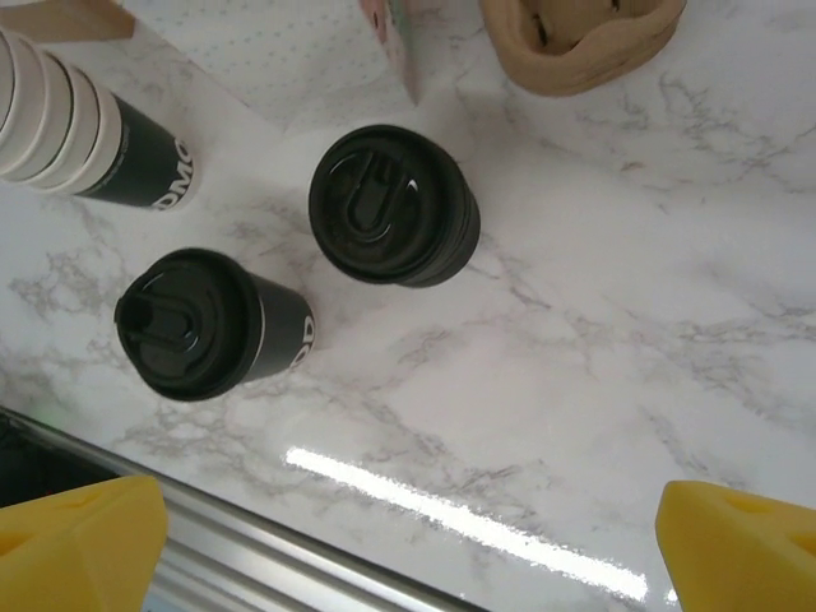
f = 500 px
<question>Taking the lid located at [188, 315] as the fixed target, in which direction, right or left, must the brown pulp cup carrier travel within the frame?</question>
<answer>left</answer>
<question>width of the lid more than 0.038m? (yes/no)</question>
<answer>yes</answer>
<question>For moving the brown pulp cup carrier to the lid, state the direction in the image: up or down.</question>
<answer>down</answer>
